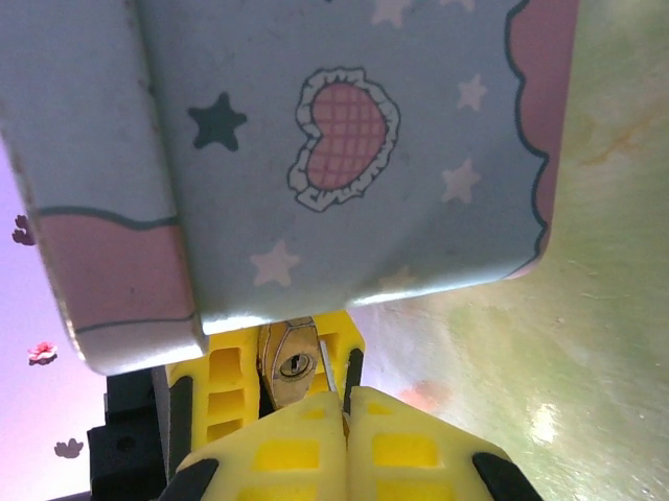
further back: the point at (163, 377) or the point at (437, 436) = point at (163, 377)
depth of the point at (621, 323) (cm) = 7
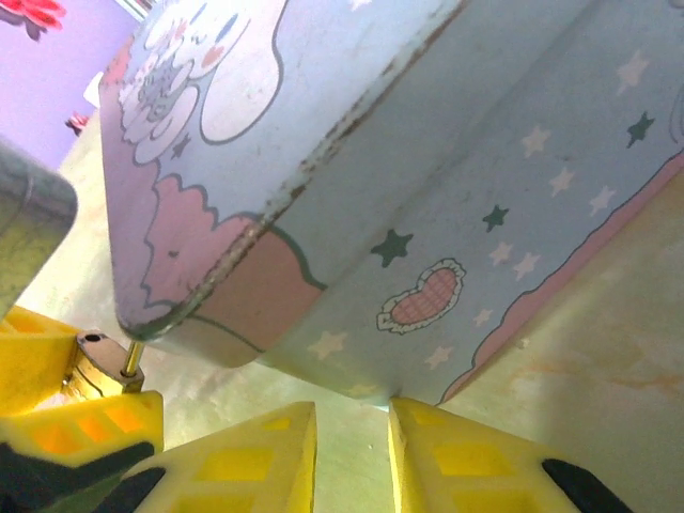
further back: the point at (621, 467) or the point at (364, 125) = point at (621, 467)
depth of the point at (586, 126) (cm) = 7
